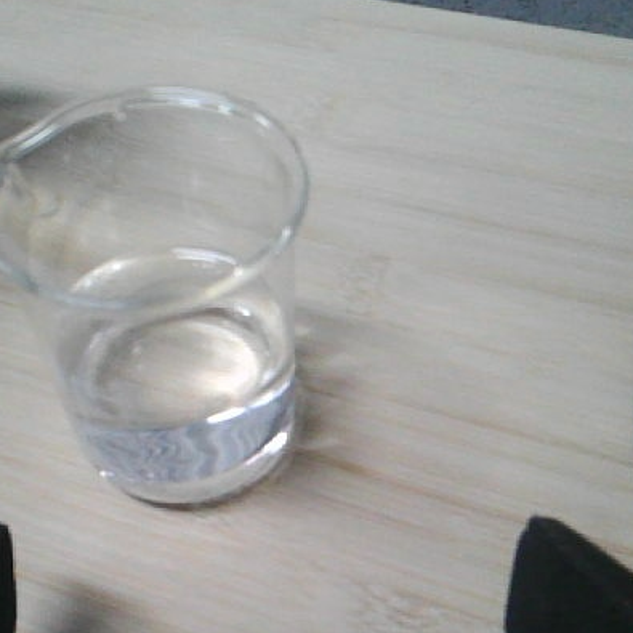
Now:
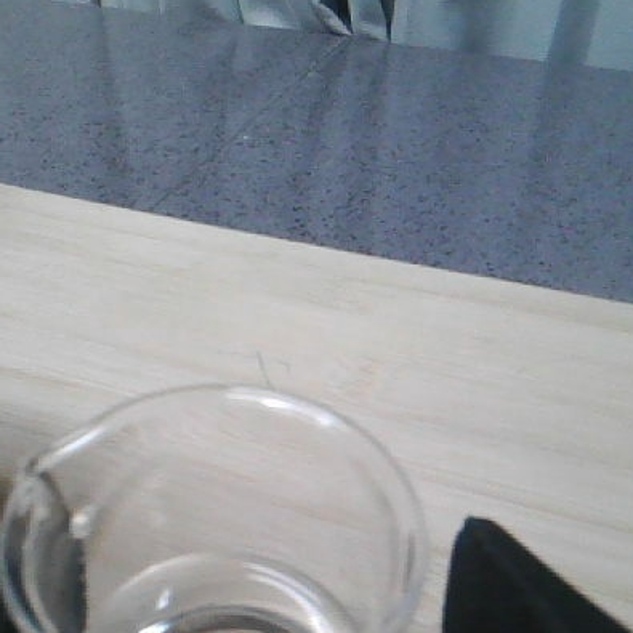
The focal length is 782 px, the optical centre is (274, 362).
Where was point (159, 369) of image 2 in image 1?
hidden
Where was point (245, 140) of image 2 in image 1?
out of view
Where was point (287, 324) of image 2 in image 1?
[256, 65]
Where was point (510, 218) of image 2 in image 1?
out of view
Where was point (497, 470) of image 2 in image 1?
[438, 189]
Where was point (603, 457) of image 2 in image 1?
[536, 175]
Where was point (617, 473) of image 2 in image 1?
[546, 188]
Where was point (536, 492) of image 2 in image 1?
[469, 207]
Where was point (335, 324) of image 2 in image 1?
[302, 64]
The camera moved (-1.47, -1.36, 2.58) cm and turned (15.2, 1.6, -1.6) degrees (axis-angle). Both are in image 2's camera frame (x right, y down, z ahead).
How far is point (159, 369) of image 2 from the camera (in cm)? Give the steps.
Same point in image 1: hidden, so can't triangulate
Depth: about 21.0 cm
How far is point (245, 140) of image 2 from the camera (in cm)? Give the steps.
Same point in image 1: out of view, so can't triangulate
Depth: about 39.8 cm
